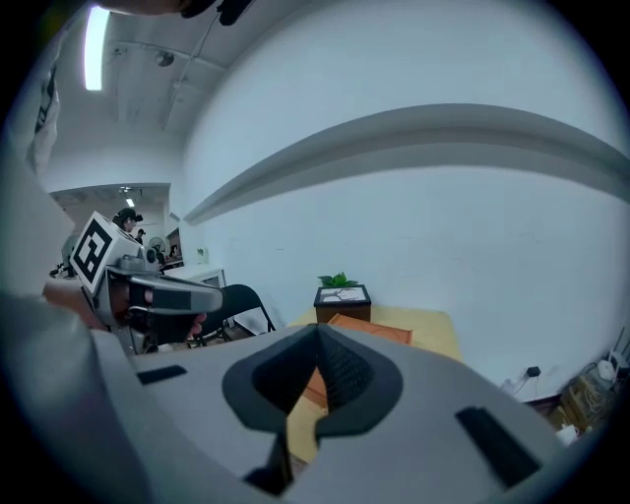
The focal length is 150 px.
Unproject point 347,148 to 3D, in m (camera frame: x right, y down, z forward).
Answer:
(0.141, -0.483, 0.605)

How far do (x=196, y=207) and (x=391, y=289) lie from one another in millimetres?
2185

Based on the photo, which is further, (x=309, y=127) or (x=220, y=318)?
(x=220, y=318)

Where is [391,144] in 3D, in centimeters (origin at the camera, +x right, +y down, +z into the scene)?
(30.5, -44.7, 50.2)

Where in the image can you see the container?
(373, 331)

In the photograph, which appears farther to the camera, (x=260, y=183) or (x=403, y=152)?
(x=260, y=183)

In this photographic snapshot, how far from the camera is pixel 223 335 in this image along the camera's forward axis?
113.8 centimetres

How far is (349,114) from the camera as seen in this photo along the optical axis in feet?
1.392

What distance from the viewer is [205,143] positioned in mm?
1232

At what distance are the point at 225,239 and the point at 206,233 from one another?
2.357 ft

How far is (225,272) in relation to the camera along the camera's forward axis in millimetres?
1593

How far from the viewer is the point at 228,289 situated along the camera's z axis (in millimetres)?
876

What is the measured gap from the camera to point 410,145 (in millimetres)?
461

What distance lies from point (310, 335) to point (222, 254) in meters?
1.831

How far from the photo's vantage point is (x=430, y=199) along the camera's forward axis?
47.2 cm

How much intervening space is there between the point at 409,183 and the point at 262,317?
1.510 metres

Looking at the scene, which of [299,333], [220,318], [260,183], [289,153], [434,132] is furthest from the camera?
[260,183]

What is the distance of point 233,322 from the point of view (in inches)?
70.93
